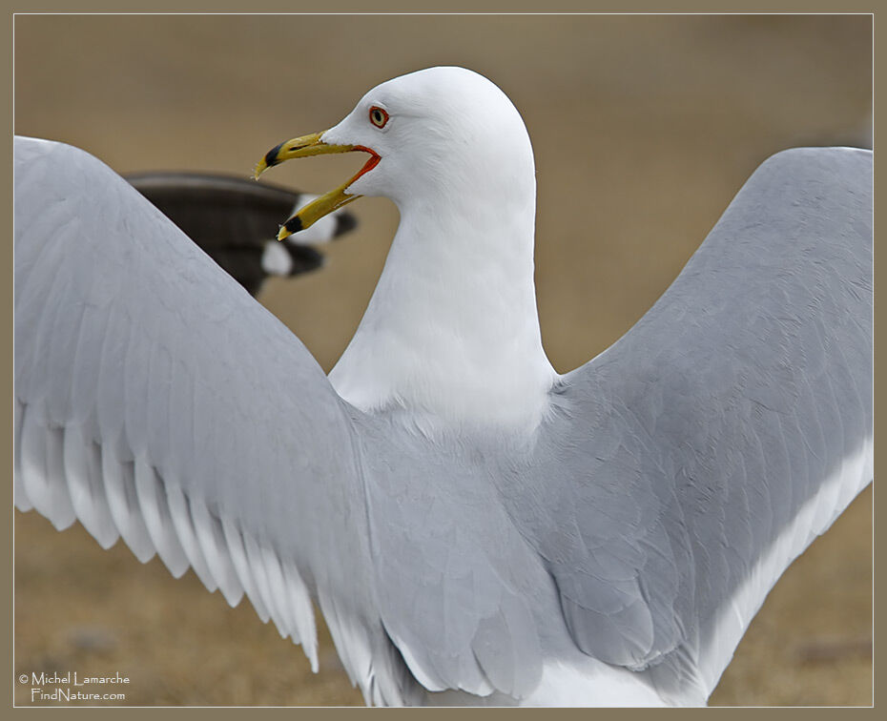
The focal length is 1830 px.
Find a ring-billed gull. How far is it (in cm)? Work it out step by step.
Pixel: (456, 417)
Opposite edges: (21, 371), (868, 457)
Size in pixels = √((868 - 21)² + (457 - 371)²) = 851 px
Real size ≈ 30.0 cm
Depth = focal length × real size / size in pixels = 1830 × 30.0 / 851 = 64.5 cm
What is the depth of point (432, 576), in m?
0.61
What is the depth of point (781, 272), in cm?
68.9
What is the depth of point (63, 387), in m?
0.61
